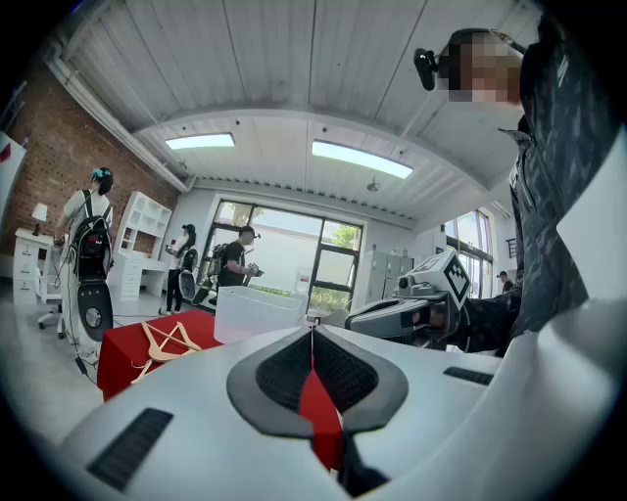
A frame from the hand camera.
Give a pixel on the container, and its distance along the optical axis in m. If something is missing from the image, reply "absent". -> (260,314), 0.53 m
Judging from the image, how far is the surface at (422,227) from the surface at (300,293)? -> Roughly 3.12 m.
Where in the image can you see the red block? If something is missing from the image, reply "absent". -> absent
